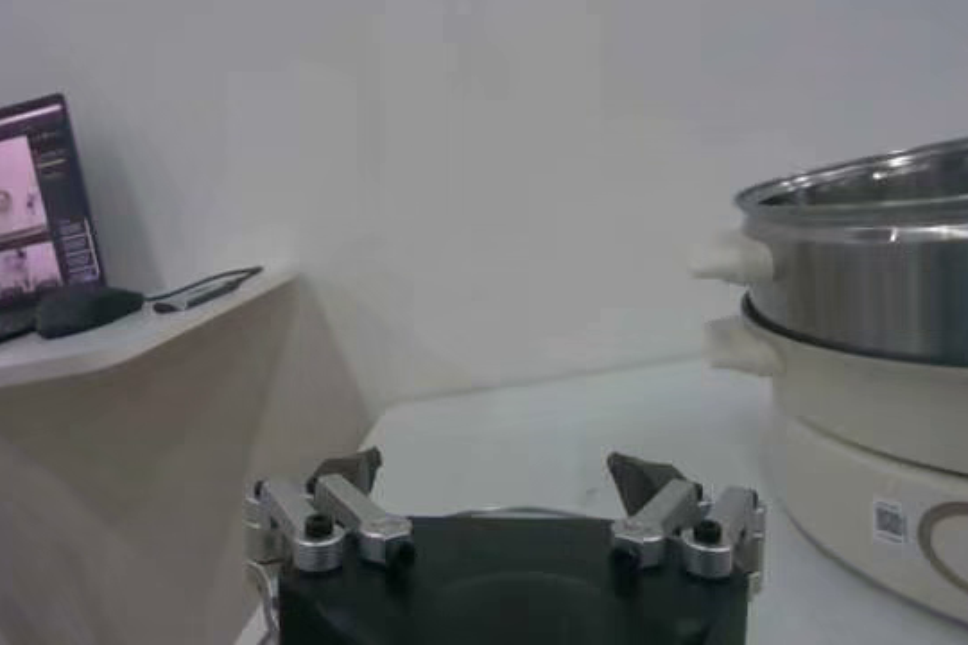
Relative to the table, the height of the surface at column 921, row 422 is 11.9 cm.
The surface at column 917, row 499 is 7.8 cm above the table.
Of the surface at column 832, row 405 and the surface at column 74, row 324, the surface at column 832, row 405 is lower.
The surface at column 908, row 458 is 9.7 cm above the table.
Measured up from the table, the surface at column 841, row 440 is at 9.2 cm.
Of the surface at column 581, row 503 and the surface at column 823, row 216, the surface at column 581, row 503 is lower.
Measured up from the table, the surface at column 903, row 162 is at 21.2 cm.
